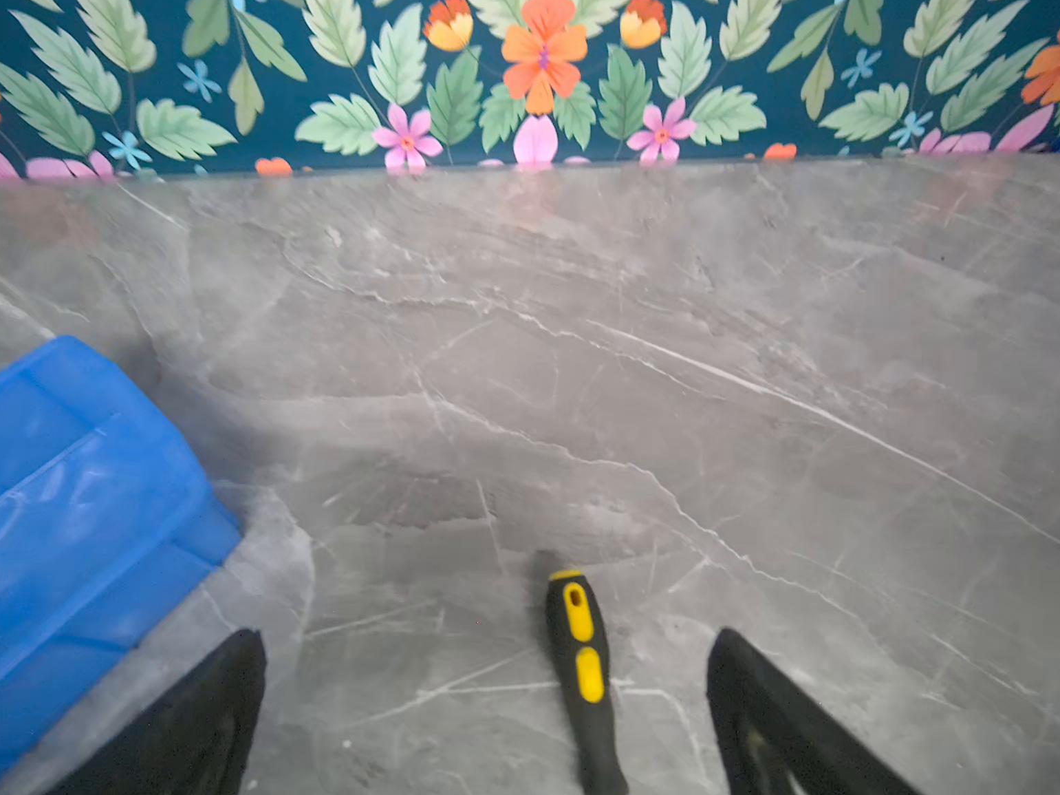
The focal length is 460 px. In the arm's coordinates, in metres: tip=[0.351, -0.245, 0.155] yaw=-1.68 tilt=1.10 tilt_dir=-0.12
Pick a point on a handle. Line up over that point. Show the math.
Handle: pixel (584, 676)
Where the gripper would land: (481, 711)
Offset right in the picture ≈ 0.044 m
Offset up in the picture ≈ 0.011 m
Picture right, in the arm's axes = (cos(yaw), sin(yaw)) = (cos(-1.68), sin(-1.68)) = (-0.109, -0.994)
Picture up, in the arm's axes = (-sin(yaw), cos(yaw)) = (0.994, -0.109)
Move = offset right × picture right + offset up × picture up = 0.044 × (-0.109, -0.994) + 0.011 × (0.994, -0.109) = (0.006, -0.045) m
New position = tip + move = (0.351, -0.245) + (0.006, -0.045) = (0.357, -0.290) m
Length of the move = √(0.006² + (-0.045)²) = 0.045 m
Lined up before the move (within 0.02 m)? 0.045 ≥ 0.02, so no
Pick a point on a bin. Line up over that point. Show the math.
Bin: pixel (18, 511)
Where the gripper would land: (481, 711)
Offset right in the picture ≈ -0.253 m
Offset up in the picture ≈ 0.087 m
Picture right, in the arm's axes = (cos(yaw), sin(yaw)) = (cos(-1.68), sin(-1.68)) = (-0.109, -0.994)
Picture up, in the arm's axes = (-sin(yaw), cos(yaw)) = (0.994, -0.109)
Move = offset right × picture right + offset up × picture up = -0.253 × (-0.109, -0.994) + 0.087 × (0.994, -0.109) = (0.114, 0.242) m
New position = tip + move = (0.351, -0.245) + (0.114, 0.242) = (0.465, -0.003) m
Length of the move = √(0.114² + 0.242²) = 0.268 m
Lined up before the move (within 0.02 m)? 0.268 ≥ 0.02, so no
